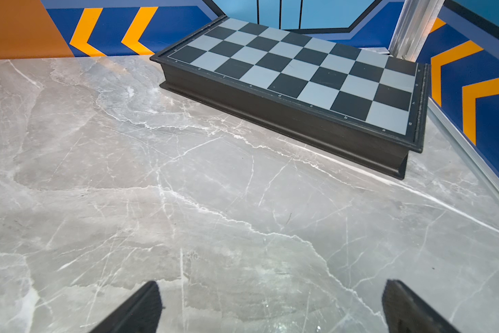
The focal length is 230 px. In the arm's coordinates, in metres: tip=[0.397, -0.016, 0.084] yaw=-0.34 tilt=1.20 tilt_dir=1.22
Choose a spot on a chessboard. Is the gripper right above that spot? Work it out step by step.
Chessboard: at (289, 68)
Spot straight below the gripper: (273, 326)
Offset right in the image ≈ 0.017 m
Offset up in the image ≈ 0.237 m
Image right, in the arm's axes = (cos(yaw), sin(yaw)) = (cos(-0.34), sin(-0.34)) = (0.943, -0.333)
Image up, in the arm's axes = (-sin(yaw), cos(yaw)) = (0.333, 0.943)
Move = offset right × image right + offset up × image up = 0.017 × (0.943, -0.333) + 0.237 × (0.333, 0.943) = (0.095, 0.218) m
Target = tip + move = (0.397, -0.016) + (0.095, 0.218) = (0.492, 0.202) m
Distance to move = √(0.095² + 0.218²) = 0.238 m
Lined up (within 0.02 m)? 0.238 ≥ 0.02, so no
